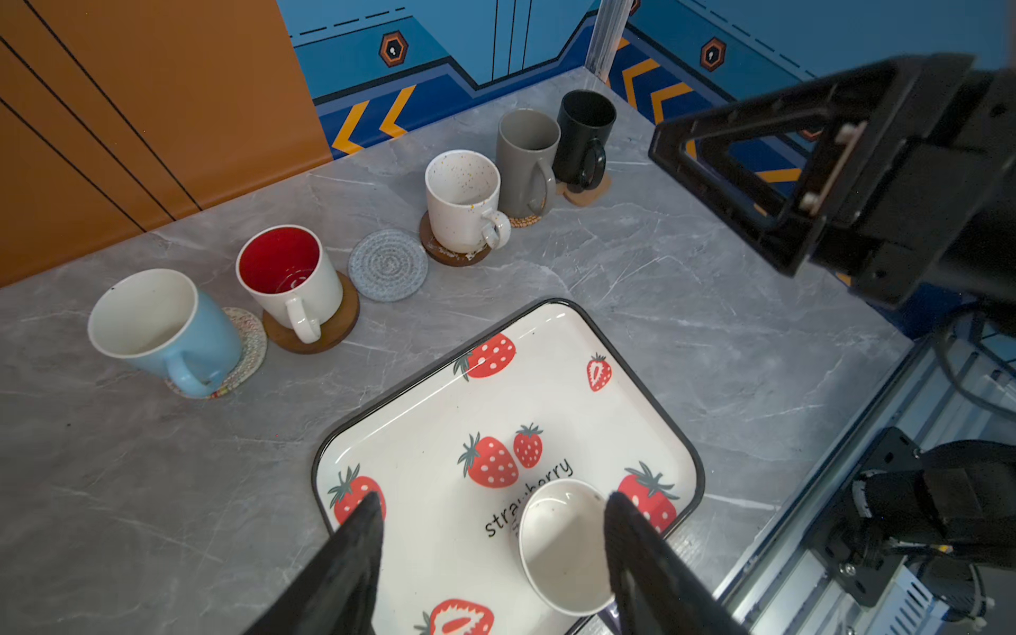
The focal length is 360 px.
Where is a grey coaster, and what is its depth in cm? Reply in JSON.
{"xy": [388, 265], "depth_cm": 48.0}
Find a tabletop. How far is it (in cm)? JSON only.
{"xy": [687, 307], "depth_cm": 49.7}
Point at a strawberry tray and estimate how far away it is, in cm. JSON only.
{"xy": [418, 440], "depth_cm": 38.6}
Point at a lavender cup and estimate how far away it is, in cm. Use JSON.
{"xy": [561, 544], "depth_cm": 34.6}
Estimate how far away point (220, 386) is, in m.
0.39
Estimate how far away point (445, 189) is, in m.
0.47
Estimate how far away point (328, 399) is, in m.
0.40
